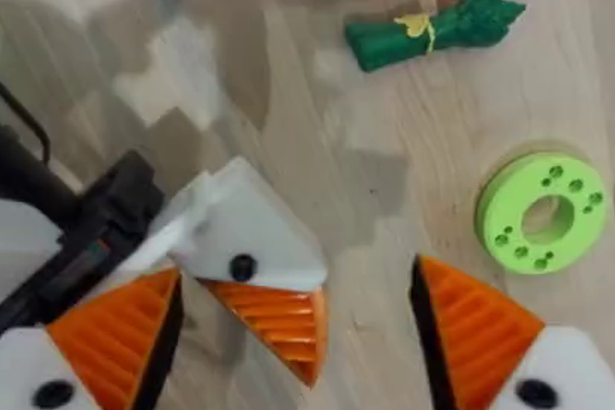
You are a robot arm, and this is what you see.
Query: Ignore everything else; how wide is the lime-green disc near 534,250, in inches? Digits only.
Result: 3.4
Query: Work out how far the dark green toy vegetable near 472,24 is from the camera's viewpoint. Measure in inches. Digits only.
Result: 12.7
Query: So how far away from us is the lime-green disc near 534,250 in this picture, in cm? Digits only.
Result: 38.9
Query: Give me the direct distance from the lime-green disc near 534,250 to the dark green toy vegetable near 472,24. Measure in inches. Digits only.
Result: 6.5
